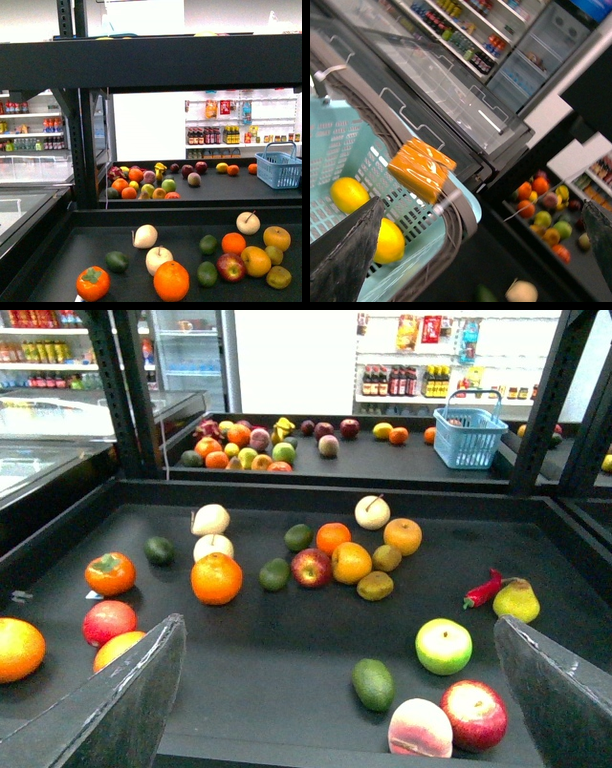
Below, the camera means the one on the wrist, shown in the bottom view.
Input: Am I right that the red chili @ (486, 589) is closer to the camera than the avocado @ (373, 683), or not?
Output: no
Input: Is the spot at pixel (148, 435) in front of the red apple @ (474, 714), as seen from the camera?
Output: no
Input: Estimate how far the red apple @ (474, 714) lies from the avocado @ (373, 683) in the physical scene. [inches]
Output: It's about 5.2 in.
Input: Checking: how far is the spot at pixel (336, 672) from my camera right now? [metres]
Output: The spot at pixel (336, 672) sits about 0.595 m away.
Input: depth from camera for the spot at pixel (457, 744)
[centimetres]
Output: The camera is 47.2 cm from the spot at pixel (457, 744).
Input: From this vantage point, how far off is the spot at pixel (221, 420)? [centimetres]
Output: It's 188.7 cm away.
